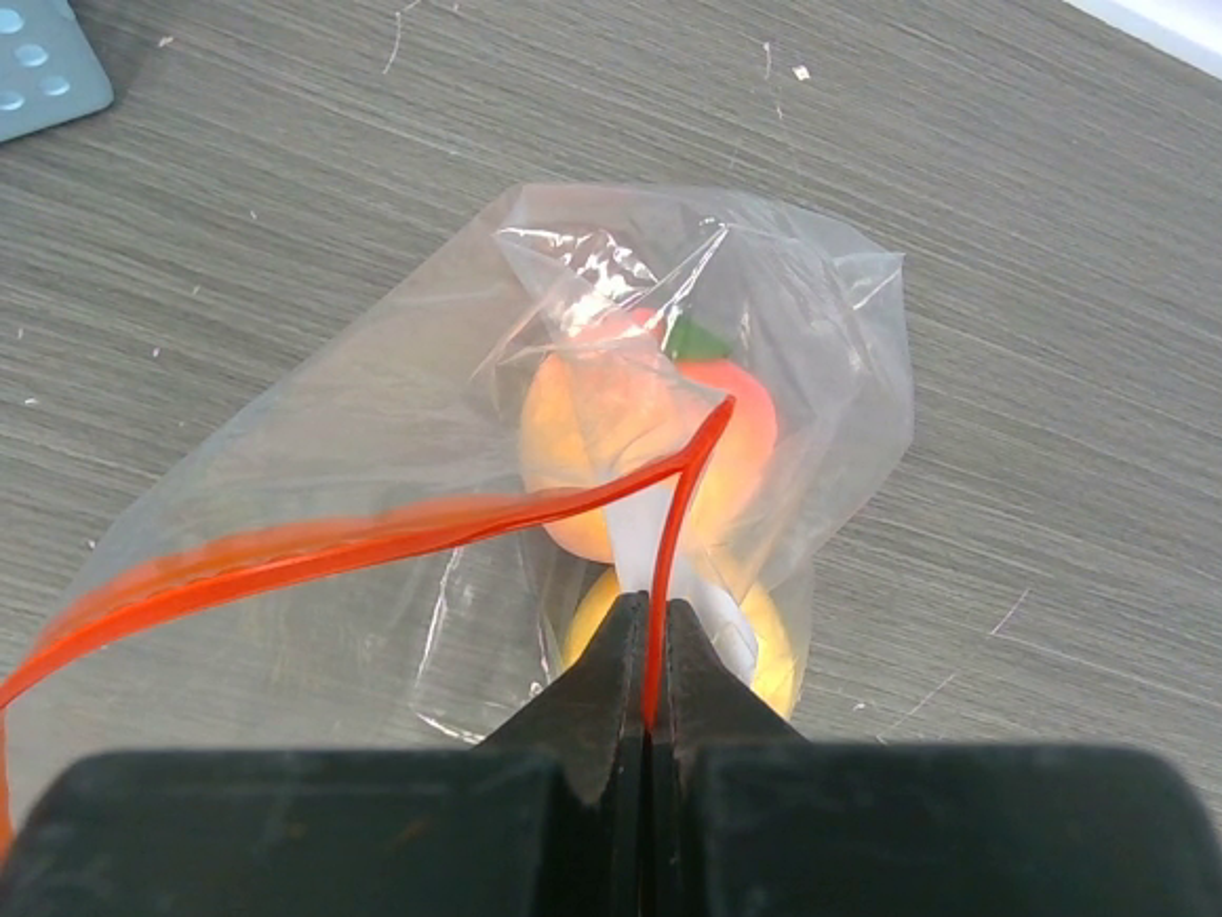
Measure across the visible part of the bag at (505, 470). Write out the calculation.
Actual size ≈ 30.7 cm
Endpoints: (117, 520), (911, 418)
Size in the image = √((911 - 117)² + (520 - 418)²) = 801 px
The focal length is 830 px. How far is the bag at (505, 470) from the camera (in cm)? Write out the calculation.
Distance from the camera = focal length × actual size / size in the image = 830 × 30.7 / 801 = 31.8 cm
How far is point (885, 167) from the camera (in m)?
0.377
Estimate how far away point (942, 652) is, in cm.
34.6
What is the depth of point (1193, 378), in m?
0.399
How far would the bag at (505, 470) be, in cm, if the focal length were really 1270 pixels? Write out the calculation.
Distance from the camera = focal length × actual size / size in the image = 1270 × 30.7 / 801 = 48.7 cm
